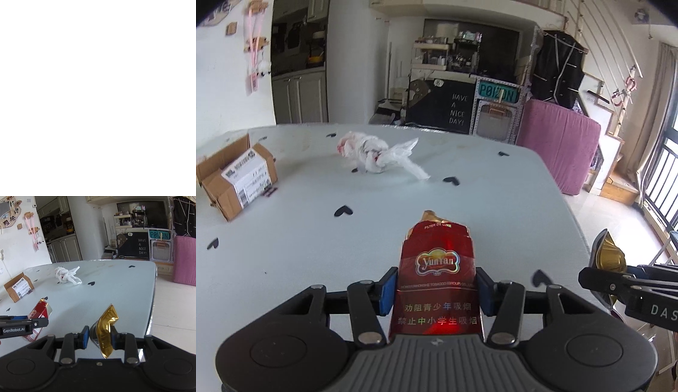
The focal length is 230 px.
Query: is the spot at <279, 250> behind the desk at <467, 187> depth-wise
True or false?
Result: false
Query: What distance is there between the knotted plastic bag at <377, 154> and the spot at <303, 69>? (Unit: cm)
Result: 224 centimeters
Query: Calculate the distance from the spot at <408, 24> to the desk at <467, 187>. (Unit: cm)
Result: 228 centimeters
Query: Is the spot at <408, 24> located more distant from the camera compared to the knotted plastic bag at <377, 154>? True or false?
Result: true
